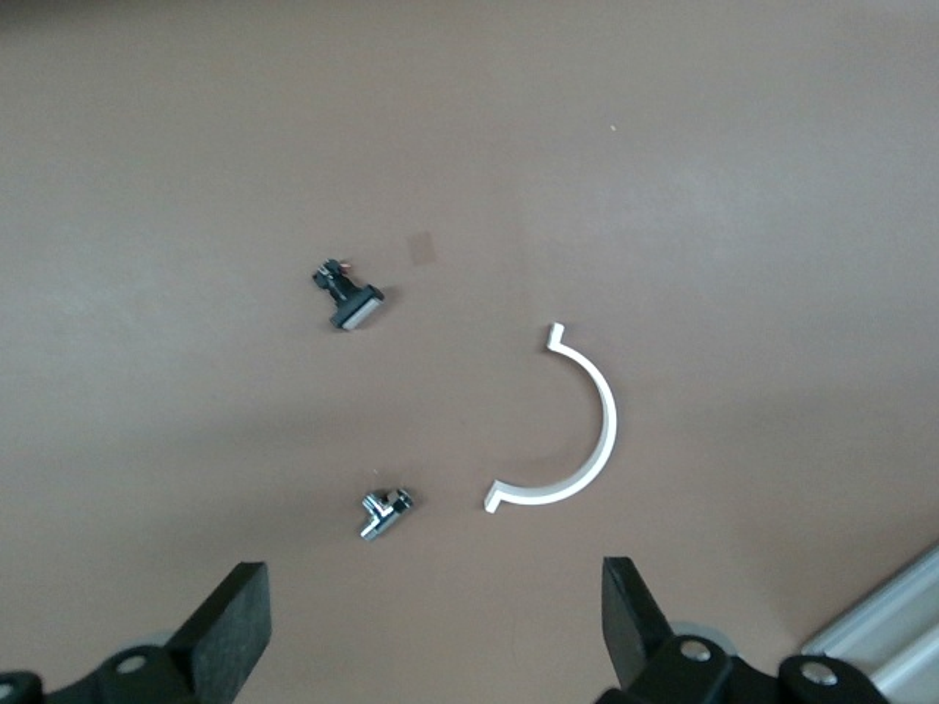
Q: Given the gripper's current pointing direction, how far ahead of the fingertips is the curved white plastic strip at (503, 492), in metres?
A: 0.381
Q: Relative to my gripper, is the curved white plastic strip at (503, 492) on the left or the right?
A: right
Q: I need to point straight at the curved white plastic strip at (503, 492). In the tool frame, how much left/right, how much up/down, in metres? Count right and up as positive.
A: 0.039, -0.101
